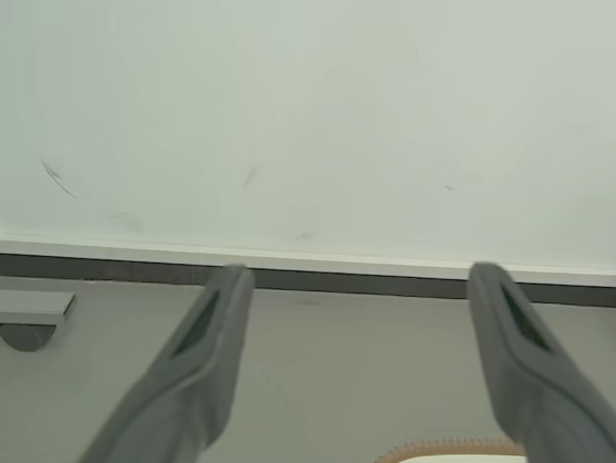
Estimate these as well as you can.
distance from camera to the surface at (285, 61) (cm): 67.2
the surface at (44, 225) camera distance (cm): 81.7
the surface at (549, 92) depth from viewpoint (cm): 67.6
the surface at (60, 204) camera distance (cm): 79.7
the surface at (519, 134) depth from viewpoint (cm): 71.1
